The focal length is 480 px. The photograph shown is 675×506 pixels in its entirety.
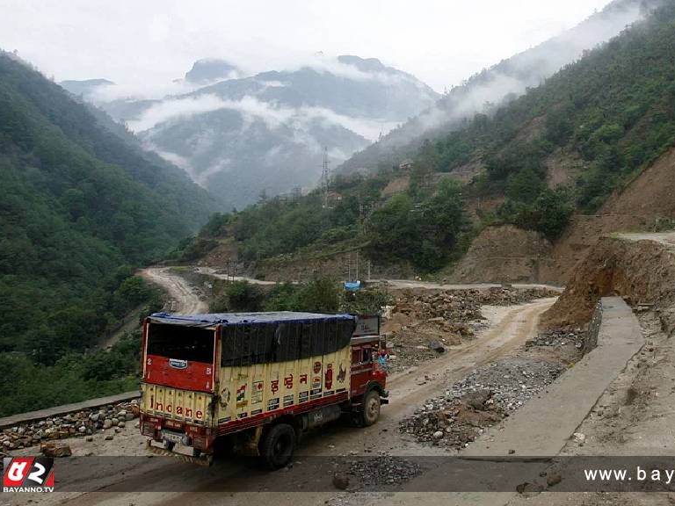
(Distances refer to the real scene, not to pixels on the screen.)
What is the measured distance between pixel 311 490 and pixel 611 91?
74257 millimetres

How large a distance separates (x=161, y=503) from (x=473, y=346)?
14139 mm

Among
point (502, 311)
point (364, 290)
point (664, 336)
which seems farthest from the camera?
point (364, 290)

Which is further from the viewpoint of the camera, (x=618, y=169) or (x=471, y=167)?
(x=471, y=167)

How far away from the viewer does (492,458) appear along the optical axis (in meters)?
6.22

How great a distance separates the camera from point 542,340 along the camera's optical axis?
18.5 m

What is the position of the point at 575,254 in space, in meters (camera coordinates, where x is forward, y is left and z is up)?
(39.94, -20.46, -0.12)

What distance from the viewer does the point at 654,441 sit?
5.51 m

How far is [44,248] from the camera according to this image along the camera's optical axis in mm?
62438

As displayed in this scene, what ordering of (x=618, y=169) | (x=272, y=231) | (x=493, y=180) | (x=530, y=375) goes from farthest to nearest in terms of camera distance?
1. (x=272, y=231)
2. (x=493, y=180)
3. (x=618, y=169)
4. (x=530, y=375)

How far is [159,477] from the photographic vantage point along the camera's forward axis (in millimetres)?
8389

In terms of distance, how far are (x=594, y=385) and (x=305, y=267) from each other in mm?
49401

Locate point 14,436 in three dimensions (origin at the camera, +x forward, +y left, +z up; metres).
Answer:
(10.36, 6.71, -3.82)

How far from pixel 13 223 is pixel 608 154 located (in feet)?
233

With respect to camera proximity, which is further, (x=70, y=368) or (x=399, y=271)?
(x=399, y=271)

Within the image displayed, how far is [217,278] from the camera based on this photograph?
62.5 meters

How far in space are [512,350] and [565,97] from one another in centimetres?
7173

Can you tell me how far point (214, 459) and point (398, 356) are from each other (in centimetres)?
941

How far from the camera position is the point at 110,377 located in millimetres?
20955

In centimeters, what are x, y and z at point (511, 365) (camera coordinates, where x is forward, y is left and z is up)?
(1442, -539, -348)

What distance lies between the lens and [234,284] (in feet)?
164

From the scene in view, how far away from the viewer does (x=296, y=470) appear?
8.37m

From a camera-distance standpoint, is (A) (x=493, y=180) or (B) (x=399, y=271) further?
(A) (x=493, y=180)
